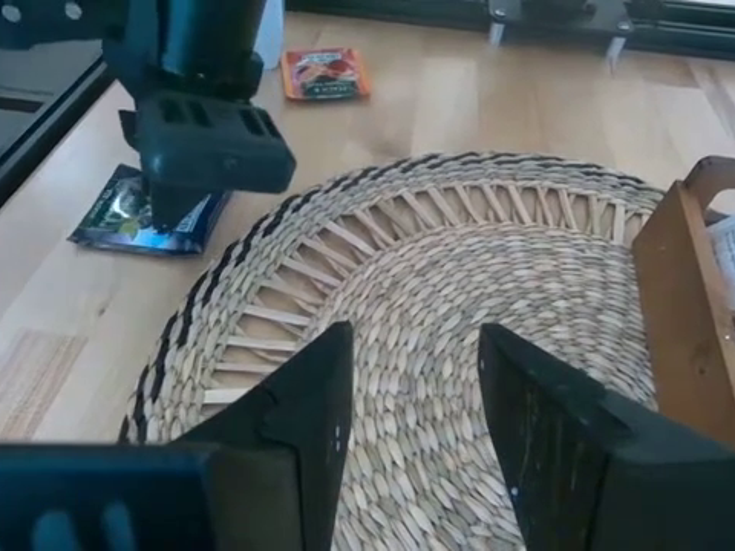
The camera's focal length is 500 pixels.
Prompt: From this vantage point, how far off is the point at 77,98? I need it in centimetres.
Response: 34.7 centimetres

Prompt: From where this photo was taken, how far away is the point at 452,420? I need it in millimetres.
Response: 209 millimetres

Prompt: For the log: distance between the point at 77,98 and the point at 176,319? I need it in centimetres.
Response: 21.6 centimetres

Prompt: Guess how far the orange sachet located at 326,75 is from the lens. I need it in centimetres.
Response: 38.5 centimetres

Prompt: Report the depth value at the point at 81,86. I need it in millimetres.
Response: 356 millimetres

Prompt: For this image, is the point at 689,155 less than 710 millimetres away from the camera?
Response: yes

